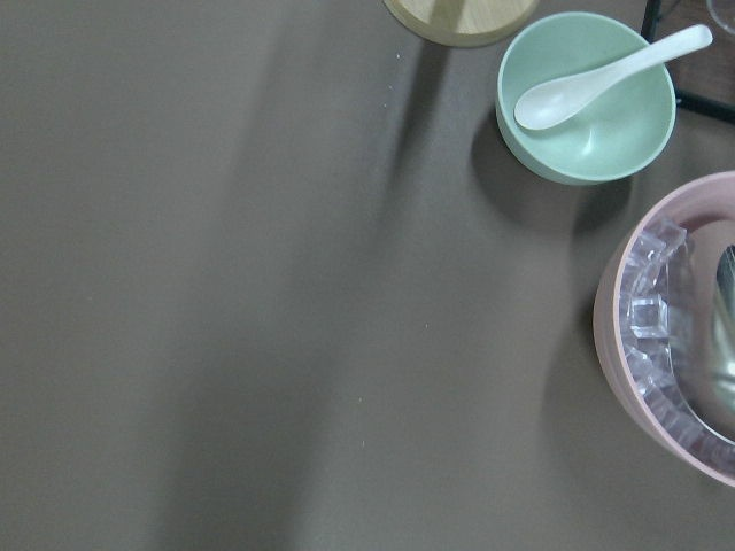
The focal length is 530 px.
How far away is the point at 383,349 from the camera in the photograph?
404 mm

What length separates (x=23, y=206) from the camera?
409mm

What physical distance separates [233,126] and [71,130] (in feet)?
0.420

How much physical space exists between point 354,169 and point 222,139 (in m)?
0.109

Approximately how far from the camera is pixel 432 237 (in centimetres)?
42.4

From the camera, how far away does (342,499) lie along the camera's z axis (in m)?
0.381

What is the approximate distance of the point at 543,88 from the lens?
41.8cm

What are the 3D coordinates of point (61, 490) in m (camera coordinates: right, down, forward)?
(-0.216, 0.152, 0.371)

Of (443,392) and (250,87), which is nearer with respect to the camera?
(443,392)

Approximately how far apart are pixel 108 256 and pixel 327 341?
0.180 m

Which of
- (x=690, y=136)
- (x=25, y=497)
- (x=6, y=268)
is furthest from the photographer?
(x=690, y=136)

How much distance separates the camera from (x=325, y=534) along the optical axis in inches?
14.81

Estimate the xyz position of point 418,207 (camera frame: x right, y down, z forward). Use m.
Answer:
(0.040, -0.054, 0.428)

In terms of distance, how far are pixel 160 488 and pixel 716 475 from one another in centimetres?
36.2

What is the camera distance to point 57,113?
0.426 m

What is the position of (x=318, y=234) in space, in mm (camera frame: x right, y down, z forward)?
(-40, -31, 419)

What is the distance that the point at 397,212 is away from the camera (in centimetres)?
42.7

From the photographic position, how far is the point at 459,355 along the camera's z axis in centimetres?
40.6

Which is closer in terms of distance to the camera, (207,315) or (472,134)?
(207,315)

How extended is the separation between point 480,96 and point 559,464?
0.990 feet

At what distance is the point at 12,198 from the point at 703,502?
0.575m

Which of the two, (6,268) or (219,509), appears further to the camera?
(6,268)

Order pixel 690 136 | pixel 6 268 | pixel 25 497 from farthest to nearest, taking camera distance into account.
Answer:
pixel 690 136
pixel 6 268
pixel 25 497
